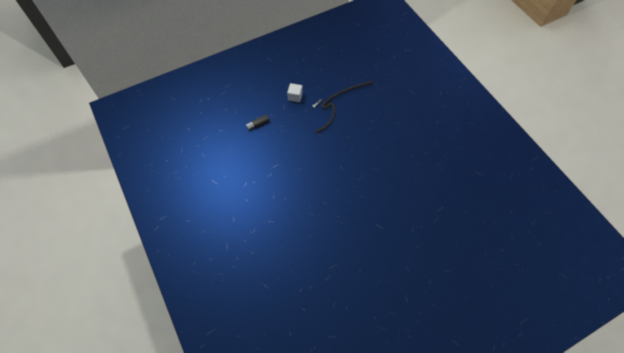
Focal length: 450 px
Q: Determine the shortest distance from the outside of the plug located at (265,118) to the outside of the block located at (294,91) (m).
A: 0.07 meters
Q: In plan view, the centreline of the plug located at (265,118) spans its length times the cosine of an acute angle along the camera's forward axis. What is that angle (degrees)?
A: 60°
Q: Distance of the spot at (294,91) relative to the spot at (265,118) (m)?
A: 0.09 meters
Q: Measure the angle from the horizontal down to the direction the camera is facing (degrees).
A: 62°
